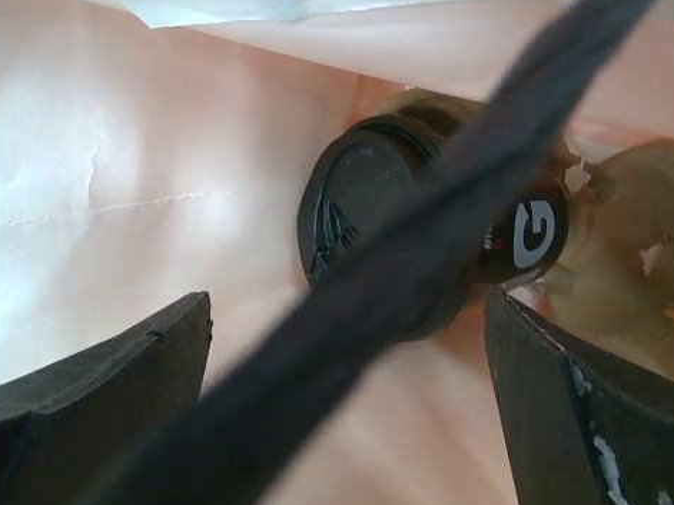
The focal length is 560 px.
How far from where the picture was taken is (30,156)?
0.185 metres

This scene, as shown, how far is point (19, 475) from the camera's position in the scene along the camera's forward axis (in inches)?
2.61

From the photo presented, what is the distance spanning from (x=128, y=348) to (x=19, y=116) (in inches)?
4.61

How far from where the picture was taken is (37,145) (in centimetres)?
18.4

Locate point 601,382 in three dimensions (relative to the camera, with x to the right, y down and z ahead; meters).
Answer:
(0.040, 0.020, 0.085)

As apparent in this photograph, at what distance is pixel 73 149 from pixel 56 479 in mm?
140

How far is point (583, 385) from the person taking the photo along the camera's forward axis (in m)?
0.087

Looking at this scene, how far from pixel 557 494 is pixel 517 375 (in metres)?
0.028

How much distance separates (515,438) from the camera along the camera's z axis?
4.81 inches

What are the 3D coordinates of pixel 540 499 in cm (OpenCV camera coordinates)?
(3.9, 4.7, 10.7)

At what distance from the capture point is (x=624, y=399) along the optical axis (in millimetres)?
76

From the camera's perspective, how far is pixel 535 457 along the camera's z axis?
0.357ft

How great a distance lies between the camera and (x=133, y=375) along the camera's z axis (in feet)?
0.324

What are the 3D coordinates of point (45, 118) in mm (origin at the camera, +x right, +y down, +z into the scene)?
(-95, -44, 183)

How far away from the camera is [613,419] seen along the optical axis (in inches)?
3.01
